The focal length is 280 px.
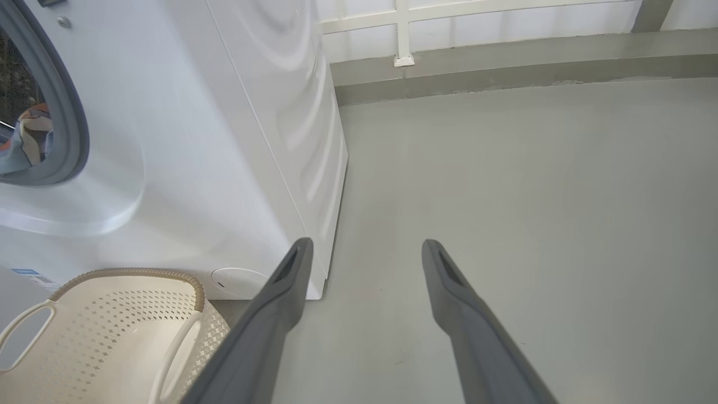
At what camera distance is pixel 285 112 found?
326mm

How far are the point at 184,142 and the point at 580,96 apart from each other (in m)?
0.953

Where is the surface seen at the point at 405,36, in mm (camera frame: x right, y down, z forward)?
(140, -505, 821)

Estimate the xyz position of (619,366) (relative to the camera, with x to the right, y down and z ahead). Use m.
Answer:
(0.315, 0.199, 0.315)

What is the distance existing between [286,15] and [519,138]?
1.902 feet

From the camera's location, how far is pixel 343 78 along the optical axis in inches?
35.48

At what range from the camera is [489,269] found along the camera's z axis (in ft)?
1.437

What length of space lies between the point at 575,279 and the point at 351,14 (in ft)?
2.834

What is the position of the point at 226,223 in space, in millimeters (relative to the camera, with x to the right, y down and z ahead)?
(-149, 24, 305)

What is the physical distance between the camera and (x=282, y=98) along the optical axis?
321 mm

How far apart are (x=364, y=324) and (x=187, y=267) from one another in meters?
0.270

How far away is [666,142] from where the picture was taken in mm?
562

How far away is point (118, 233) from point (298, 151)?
25.0 cm

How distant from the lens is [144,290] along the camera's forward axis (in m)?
0.417

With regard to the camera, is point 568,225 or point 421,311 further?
point 568,225

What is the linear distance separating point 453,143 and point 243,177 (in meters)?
0.567

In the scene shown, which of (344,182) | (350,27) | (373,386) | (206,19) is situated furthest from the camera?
(350,27)

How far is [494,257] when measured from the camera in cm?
45.1

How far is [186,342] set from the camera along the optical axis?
1.033 feet

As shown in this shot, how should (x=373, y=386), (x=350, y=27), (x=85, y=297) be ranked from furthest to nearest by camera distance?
(x=350, y=27), (x=85, y=297), (x=373, y=386)

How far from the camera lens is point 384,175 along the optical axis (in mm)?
645

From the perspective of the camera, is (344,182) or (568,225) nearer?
(568,225)

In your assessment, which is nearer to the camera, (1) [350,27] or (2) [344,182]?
(2) [344,182]
